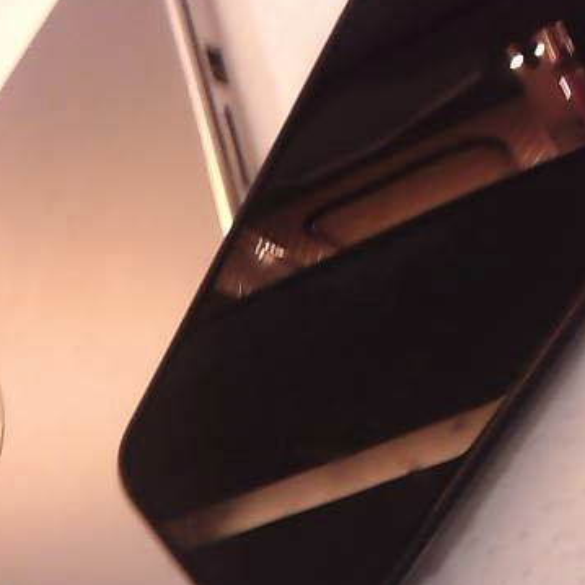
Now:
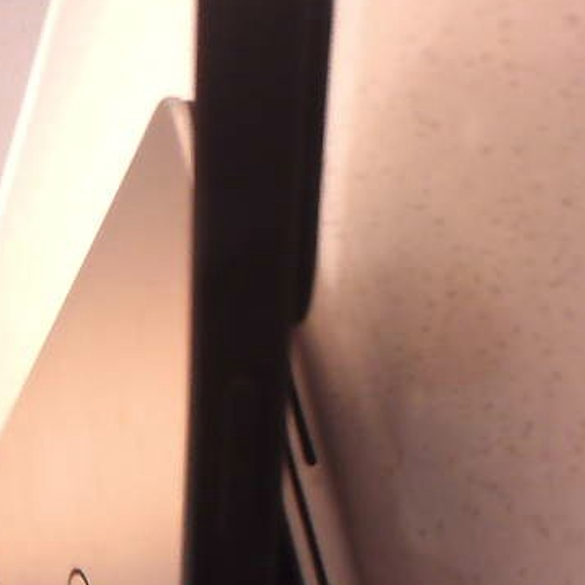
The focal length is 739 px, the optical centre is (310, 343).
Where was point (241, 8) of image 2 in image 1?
out of view
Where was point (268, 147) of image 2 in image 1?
out of view
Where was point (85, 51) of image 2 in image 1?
out of view
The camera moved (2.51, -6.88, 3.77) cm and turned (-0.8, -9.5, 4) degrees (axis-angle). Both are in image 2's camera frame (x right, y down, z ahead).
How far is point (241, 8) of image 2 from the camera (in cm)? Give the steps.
Same point in image 1: out of view, so can't triangulate
Depth: about 6.3 cm
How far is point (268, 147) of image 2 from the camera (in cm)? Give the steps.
Same point in image 1: out of view, so can't triangulate
Depth: about 6.5 cm
